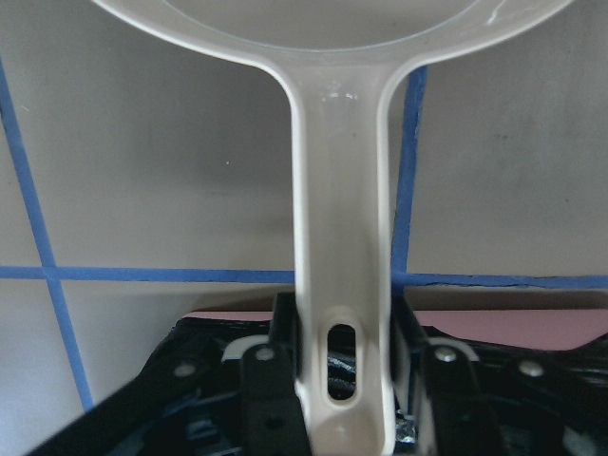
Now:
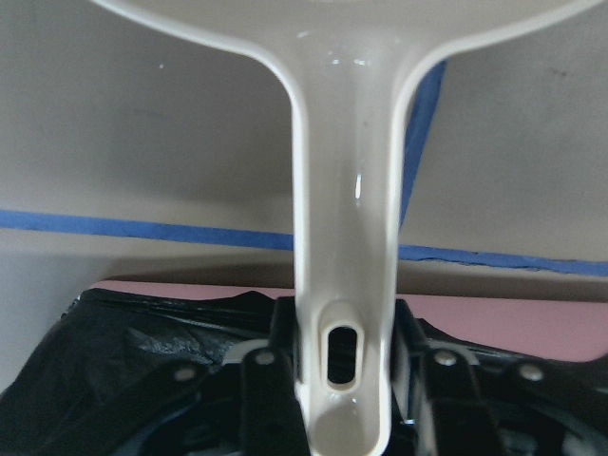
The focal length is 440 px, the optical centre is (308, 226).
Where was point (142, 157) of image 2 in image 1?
[216, 223]
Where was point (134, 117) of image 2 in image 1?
[211, 197]
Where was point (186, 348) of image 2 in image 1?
hidden
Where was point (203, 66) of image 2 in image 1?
[254, 160]
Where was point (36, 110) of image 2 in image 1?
[149, 198]
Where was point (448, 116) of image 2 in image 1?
[427, 175]
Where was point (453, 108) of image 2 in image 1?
[430, 169]
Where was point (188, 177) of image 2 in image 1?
[248, 234]
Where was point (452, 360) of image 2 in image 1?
on the gripper
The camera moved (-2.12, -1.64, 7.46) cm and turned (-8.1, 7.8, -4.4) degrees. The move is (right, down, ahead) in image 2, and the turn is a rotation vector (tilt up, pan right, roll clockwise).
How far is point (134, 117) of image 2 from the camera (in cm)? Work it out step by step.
In image 1: (211, 197)
Lens distortion: small
With the camera's turn undone = (211, 197) rotated by (8.1, -7.8, 4.4) degrees = (148, 121)
Disparity in x = 148 − 134 = 14 px
Pixels from centre = 148 − 308 = -160 px
Depth = (focal length × move right − pixels from centre × move ahead) ÷ disparity = (440 × (-2.12) − (-160) × 7.46) ÷ 14 = (-932.8 − (-1193.6)) ÷ 14 = 260.8 ÷ 14 = 18.6 cm
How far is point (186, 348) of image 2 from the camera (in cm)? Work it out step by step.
In image 1: hidden, so can't triangulate
Depth ≈ 17.2 cm
